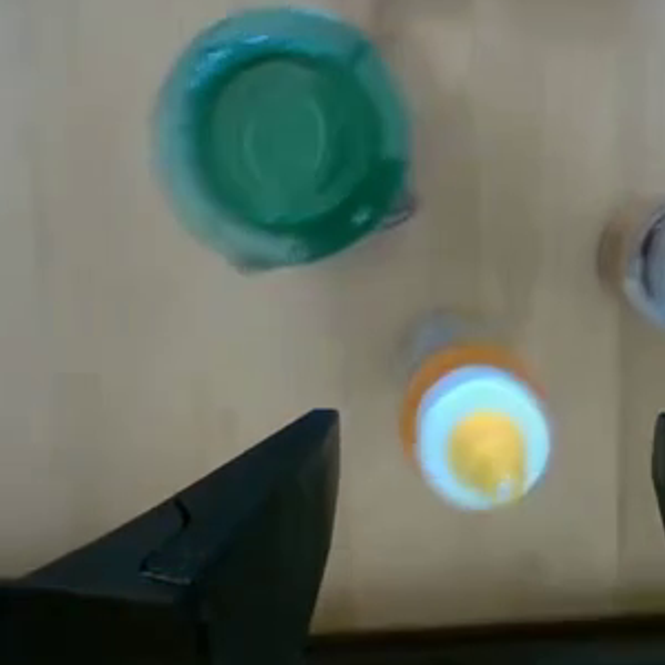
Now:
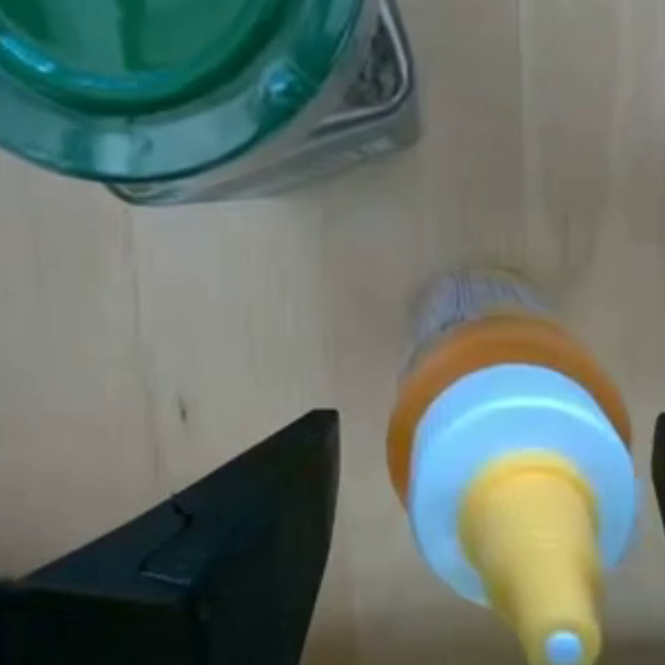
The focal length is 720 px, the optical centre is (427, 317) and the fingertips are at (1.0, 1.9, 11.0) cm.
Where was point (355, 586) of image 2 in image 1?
[355, 553]
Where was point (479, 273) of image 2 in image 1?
[449, 316]
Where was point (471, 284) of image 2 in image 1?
[443, 324]
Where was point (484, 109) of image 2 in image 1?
[454, 197]
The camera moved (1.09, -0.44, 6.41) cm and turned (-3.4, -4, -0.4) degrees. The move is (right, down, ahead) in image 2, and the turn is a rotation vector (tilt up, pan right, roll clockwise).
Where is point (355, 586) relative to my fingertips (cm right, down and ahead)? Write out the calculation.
Match in image 1: (355, 553)
Lens distortion: small
With the camera's turn undone = (355, 553) rotated by (3.4, 4, 0.4) degrees = (405, 505)
Disparity in y = 505 − 586 = -81 px
Pixels from centre = 505 − 317 = 188 px
Depth = (focal length × move down − pixels from centre × move ahead) ÷ disparity = (720 × (-0.44) − 188 × 6.41) ÷ (-81) = (-316.8 − 1205.08) ÷ (-81) = -1521.88 ÷ (-81) = 18.8 cm
Right of the camera = (x − centre x) × depth ÷ focal length = (355 − 427) × 18.8 ÷ 720 = -1.9 cm
Down from the camera = (y − centre y) × depth ÷ focal length = (586 − 317) × 18.8 ÷ 720 = 7.0 cm
Offset = (right, down, depth) − fingertips = (-1.9, 7.0, 18.8) − (1.0, 1.9, 11.0) = (-2.9, 5.1, 7.8) cm
If I closed now, would that point be between the fingertips? no
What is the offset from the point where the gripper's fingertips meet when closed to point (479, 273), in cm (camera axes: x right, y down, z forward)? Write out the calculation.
Match in image 1: (449, 316)
Lens distortion: small, but the parallax is too slight for a reliable depth
Depth by eye ≈ 16.5 cm
Right of the camera = (x − centre x) × depth ÷ focal length = (479 − 427) × 16.5 ÷ 720 = 1.2 cm
Down from the camera = (y − centre y) × depth ÷ focal length = (273 − 317) × 16.5 ÷ 720 = -1.0 cm
Offset = (right, down, depth) − fingertips = (1.2, -1.0, 16.5) − (1.0, 1.9, 11.0) = (0.2, -2.9, 5.5) cm
If I closed now, would that point be between the fingertips? no
